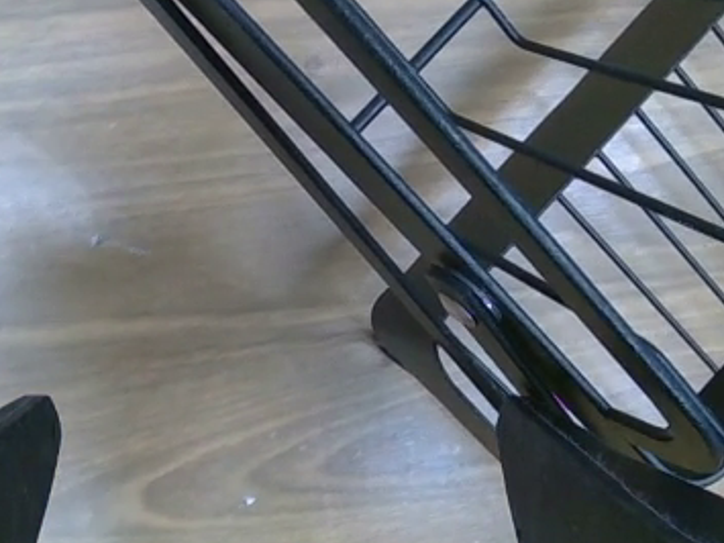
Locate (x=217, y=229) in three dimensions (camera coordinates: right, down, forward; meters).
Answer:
(-0.044, -0.012, 0.238)

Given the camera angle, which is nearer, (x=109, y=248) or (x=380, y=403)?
(x=109, y=248)

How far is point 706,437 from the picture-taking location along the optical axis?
0.12 m

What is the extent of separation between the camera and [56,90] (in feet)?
0.72

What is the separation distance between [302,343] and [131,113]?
86mm

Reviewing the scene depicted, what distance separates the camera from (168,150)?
9.10 inches

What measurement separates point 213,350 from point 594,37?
157mm

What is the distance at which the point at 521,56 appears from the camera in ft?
0.85

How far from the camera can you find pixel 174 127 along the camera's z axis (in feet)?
0.76

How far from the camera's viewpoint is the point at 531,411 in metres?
0.14

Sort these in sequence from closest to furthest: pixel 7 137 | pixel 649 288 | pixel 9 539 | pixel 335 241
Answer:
1. pixel 9 539
2. pixel 7 137
3. pixel 335 241
4. pixel 649 288

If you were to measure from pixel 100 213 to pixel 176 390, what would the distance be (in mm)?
58

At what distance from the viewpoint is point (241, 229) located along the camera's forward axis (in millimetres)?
240

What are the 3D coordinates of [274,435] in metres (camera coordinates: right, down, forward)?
(-0.028, 0.052, 0.249)

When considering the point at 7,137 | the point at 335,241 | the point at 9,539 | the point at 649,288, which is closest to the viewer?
the point at 9,539

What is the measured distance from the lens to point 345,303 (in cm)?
25.1

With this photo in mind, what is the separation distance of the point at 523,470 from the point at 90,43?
0.17m

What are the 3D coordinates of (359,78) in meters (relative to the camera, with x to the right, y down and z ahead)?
(-0.001, -0.057, 0.242)

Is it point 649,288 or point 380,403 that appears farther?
point 649,288

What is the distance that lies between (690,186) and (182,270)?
0.570ft

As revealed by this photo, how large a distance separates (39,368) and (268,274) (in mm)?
73

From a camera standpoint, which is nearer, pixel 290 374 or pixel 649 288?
pixel 290 374

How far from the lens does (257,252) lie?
24.2 centimetres
